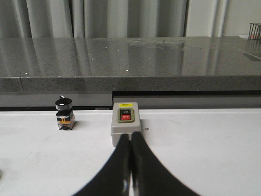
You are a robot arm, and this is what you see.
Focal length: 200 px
> how long is the thing, the black-capped switch at (64, 113)
Estimated 3.0 inches.
> How wide is the black-capped switch at (64, 113) where the fingers would close on it?
1.4 inches wide.
> How far away from the viewer does the black-capped switch at (64, 113) sit?
Around 17.6 inches.
> What's the camera depth reading for the grey switch box at (125, 122)?
Looks like 15.8 inches.
